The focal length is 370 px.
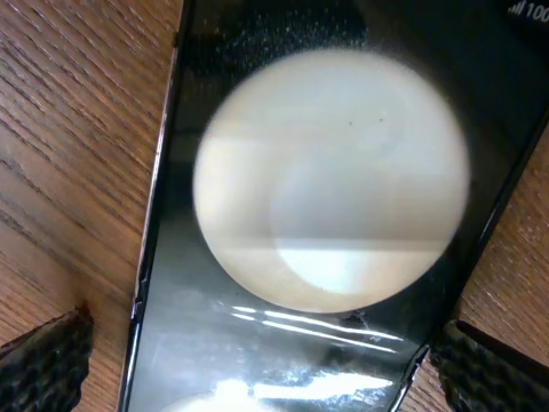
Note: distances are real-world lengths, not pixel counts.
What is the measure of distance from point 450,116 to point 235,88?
1.70 inches

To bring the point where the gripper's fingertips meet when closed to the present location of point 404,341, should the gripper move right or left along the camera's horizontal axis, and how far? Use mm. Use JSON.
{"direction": "right", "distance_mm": 35}

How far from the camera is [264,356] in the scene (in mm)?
95

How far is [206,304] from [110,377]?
44mm

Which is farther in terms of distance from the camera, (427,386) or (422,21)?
(427,386)

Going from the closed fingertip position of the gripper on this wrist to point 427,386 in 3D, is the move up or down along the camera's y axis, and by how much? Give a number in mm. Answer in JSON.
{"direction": "down", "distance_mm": 19}

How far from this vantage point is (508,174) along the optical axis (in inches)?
3.18

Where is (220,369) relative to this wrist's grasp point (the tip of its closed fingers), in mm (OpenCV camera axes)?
(-13, 9, 2)

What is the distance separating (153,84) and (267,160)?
0.031 meters

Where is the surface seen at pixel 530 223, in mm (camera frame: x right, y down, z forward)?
(64, 4, 92)

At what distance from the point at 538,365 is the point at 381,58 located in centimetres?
6.5

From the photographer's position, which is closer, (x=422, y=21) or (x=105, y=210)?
(x=422, y=21)

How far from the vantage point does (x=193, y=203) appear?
0.081m

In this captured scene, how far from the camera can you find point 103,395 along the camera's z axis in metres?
0.109

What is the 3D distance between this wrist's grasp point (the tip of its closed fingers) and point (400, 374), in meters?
0.038

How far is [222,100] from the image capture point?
7.3cm

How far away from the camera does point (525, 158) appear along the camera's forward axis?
83 millimetres

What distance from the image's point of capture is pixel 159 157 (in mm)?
83

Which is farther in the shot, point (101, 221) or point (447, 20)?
point (101, 221)

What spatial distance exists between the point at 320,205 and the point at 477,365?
51 mm

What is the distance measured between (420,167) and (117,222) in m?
0.071

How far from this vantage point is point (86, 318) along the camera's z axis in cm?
9.8

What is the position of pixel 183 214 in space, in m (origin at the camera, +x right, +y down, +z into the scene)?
(-0.020, 0.002, 0.082)

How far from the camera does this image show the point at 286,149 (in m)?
0.075

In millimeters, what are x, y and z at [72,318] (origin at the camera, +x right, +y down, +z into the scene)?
(-49, 27, 89)
